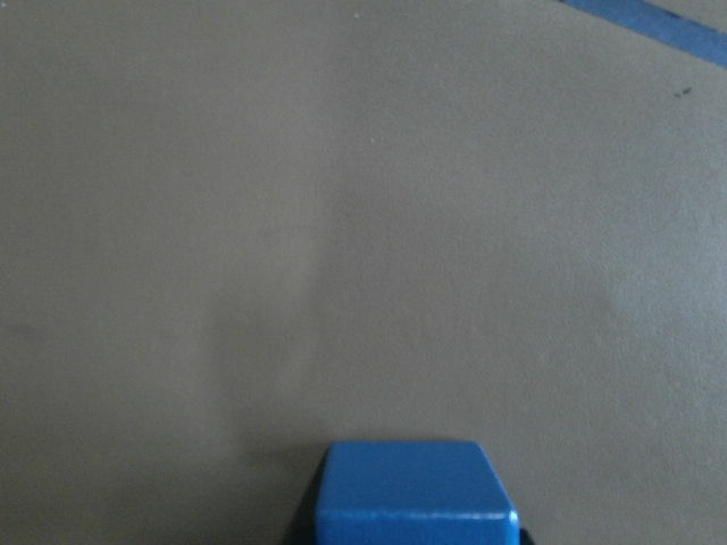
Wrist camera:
The spot at pixel 545,34 appears at a camera distance of seventeen centimetres.
The distance between the lens and the spot at pixel 627,245 is seventeen centimetres.
The spot at pixel 182,30 is at a depth of eighteen centimetres.
The spot at pixel 623,466 sits eighteen centimetres from the camera.
